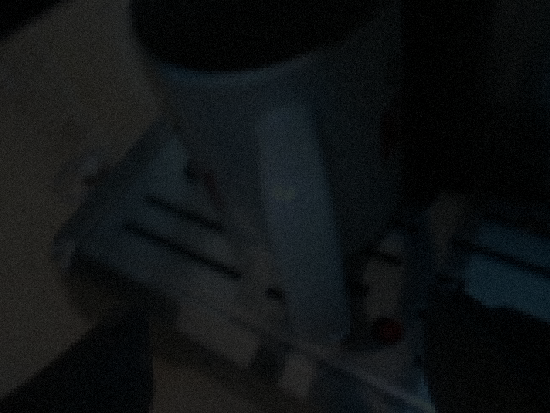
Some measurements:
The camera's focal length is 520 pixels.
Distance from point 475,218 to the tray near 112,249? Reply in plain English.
About 151 mm apart.
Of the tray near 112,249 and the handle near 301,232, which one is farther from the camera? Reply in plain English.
That's the tray.
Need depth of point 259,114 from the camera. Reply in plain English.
The camera is 136 mm from point 259,114.
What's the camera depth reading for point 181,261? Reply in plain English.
Around 218 mm.
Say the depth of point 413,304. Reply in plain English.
Somewhere near 188 mm.
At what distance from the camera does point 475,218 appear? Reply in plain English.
Depth: 203 mm.
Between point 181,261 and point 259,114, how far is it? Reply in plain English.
It comes to 101 mm.
